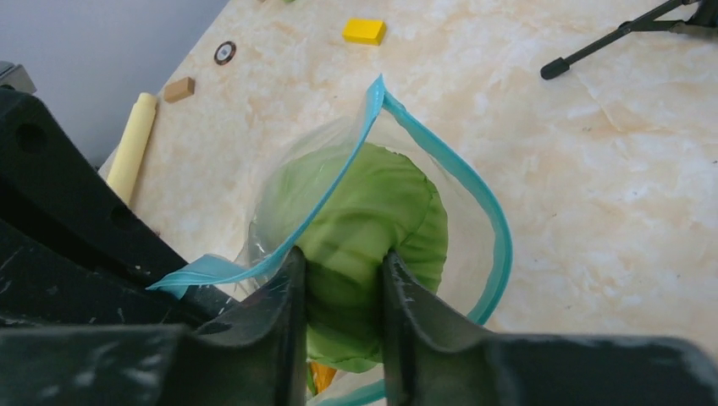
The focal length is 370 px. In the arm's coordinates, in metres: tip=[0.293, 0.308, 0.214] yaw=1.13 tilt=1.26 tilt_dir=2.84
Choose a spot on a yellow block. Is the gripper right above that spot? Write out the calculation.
Yellow block: pixel (363, 30)
Spot straight below the gripper: (349, 255)
Offset right in the picture ≈ -0.061 m (as if seen from straight overhead; perspective puts the point's pixel right of the landing spot)
Offset up in the picture ≈ 0.313 m
Picture right, in the arm's axes = (cos(yaw), sin(yaw)) = (cos(1.13), sin(1.13)) = (0.427, 0.904)
Picture up, in the arm's axes = (-sin(yaw), cos(yaw)) = (-0.904, 0.427)
Move = offset right × picture right + offset up × picture up = -0.061 × (0.427, 0.904) + 0.313 × (-0.904, 0.427) = (-0.309, 0.079) m
Target = tip + move = (0.293, 0.308) + (-0.309, 0.079) = (-0.016, 0.387) m
Length of the move = √((-0.309)² + 0.079²) = 0.319 m
Lined up (within 0.02 m)? 0.319 ≥ 0.02, so no
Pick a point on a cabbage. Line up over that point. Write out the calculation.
Cabbage: pixel (373, 203)
Spot straight below the gripper: (349, 255)
Offset right in the picture ≈ 0.018 m
Offset up in the picture ≈ 0.014 m
Picture right, in the arm's axes = (cos(yaw), sin(yaw)) = (cos(1.13), sin(1.13)) = (0.427, 0.904)
Picture up, in the arm's axes = (-sin(yaw), cos(yaw)) = (-0.904, 0.427)
Move = offset right × picture right + offset up × picture up = 0.018 × (0.427, 0.904) + 0.014 × (-0.904, 0.427) = (-0.005, 0.022) m
Target = tip + move = (0.293, 0.308) + (-0.005, 0.022) = (0.288, 0.330) m
Length of the move = √((-0.005)² + 0.022²) = 0.023 m
Lined up already (within 0.02 m)? 0.023 ≥ 0.02, so no
